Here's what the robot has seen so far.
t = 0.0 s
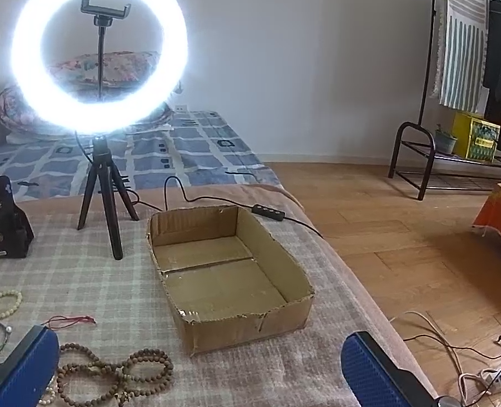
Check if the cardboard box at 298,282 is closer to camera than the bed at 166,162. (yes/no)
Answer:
Yes.
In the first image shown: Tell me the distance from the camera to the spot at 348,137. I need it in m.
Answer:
2.14
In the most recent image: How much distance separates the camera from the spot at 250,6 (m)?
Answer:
1.64
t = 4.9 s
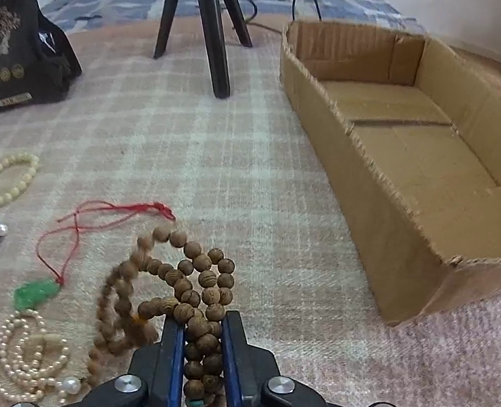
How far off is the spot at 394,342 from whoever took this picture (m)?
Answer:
0.16
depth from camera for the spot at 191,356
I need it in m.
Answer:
0.11
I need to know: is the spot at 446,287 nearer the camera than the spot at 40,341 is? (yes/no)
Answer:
Yes.
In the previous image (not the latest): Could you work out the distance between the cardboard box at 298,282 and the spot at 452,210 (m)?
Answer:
1.68
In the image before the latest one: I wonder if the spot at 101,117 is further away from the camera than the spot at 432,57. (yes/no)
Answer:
No.
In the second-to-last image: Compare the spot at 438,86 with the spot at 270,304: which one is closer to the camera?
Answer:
spot at 270,304
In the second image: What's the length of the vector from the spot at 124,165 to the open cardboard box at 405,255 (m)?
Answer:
0.20
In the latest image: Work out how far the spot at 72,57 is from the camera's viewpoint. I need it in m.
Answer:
0.33
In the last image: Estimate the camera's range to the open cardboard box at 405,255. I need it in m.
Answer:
0.13
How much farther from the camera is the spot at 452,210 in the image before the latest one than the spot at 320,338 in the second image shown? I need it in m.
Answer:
1.56
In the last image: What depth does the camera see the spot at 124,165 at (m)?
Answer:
0.24
